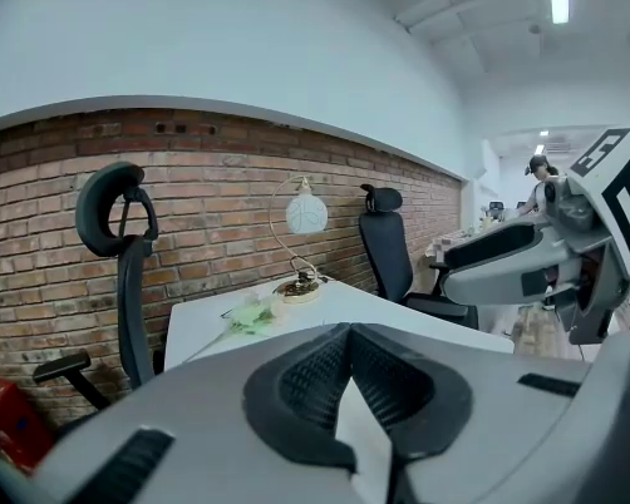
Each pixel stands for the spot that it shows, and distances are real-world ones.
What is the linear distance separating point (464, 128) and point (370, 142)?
2374 mm

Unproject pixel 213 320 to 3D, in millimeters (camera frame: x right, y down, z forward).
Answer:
(-294, 199, 523)

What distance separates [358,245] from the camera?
3.638 ft

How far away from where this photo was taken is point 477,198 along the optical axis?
84.56 inches

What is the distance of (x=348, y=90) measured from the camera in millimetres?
742

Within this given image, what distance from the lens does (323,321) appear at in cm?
49.0

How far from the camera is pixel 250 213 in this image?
2.466 feet

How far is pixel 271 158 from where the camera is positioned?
0.756 metres

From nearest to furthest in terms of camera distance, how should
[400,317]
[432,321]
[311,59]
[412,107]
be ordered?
[432,321], [400,317], [311,59], [412,107]

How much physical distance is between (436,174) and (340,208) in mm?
1414

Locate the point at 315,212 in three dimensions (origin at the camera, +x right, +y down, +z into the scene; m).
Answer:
(0.000, -0.115, 0.545)

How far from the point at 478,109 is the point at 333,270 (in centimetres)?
316.3

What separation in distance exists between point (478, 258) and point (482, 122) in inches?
128.35

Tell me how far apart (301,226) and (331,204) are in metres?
0.460

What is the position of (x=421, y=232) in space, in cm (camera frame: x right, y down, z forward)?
(97.5, -16.9, 156.2)

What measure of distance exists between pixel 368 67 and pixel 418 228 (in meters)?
1.329

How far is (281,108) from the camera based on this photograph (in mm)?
602

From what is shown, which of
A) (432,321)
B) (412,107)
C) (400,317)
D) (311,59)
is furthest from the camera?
(412,107)

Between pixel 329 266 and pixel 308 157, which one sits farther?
pixel 329 266

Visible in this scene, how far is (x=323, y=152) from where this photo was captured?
88.2cm

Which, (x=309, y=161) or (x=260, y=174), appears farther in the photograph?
(x=309, y=161)

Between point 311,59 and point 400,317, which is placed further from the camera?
point 311,59

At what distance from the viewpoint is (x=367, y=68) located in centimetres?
77.4
